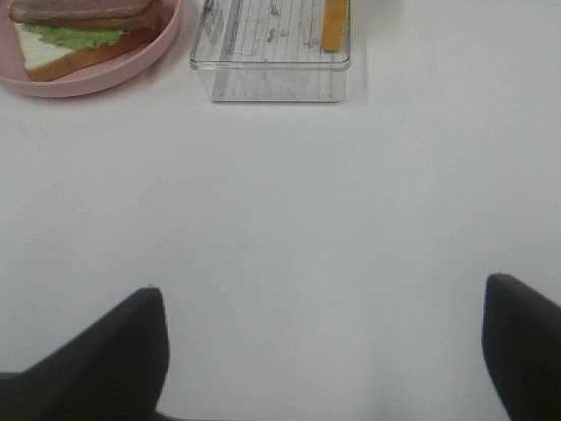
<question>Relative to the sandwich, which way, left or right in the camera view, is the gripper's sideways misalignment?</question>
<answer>right</answer>
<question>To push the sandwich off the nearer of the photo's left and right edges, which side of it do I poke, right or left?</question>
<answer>right</answer>
